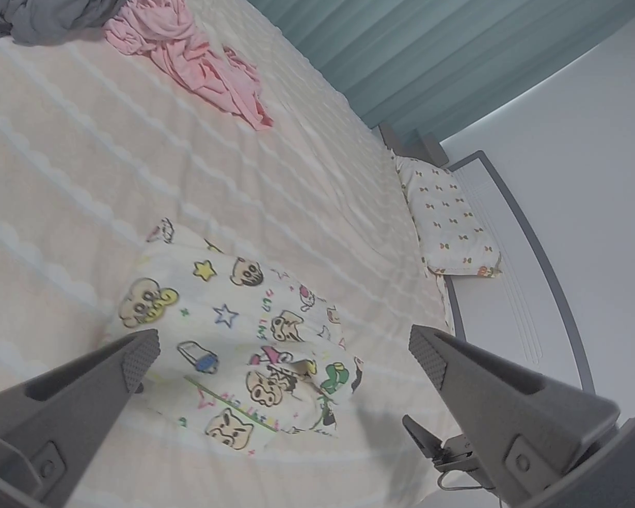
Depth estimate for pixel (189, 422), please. 204mm
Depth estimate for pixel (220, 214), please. 332mm
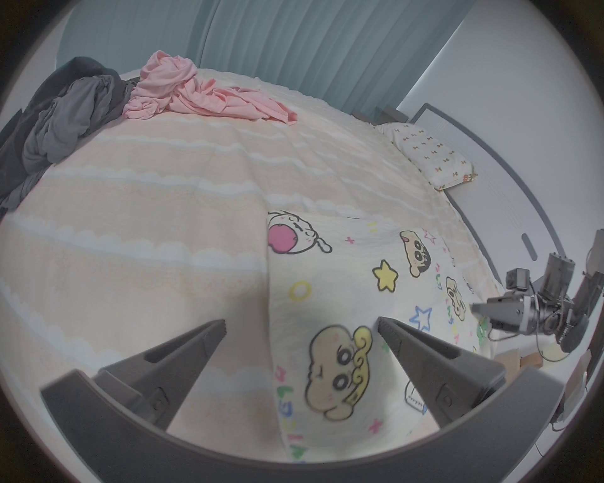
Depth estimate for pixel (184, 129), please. 177mm
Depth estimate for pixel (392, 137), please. 864mm
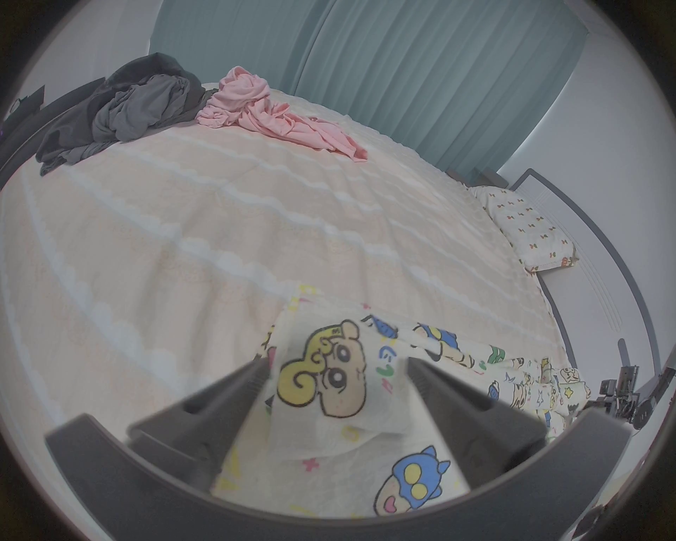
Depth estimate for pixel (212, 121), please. 231mm
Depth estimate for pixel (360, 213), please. 211mm
